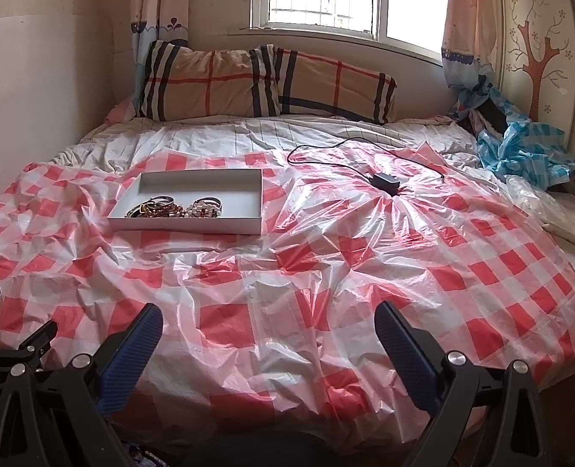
Out of the shallow white box at column 250, row 194 and the crinkled red-and-white checked plastic sheet at column 352, row 271, closest to the camera is the crinkled red-and-white checked plastic sheet.
When pixel column 87, row 277 and pixel column 252, row 157 are compared by camera distance, the farther is pixel column 252, row 157.
Pixel column 330, row 136 sits 34.8 inches from the camera.
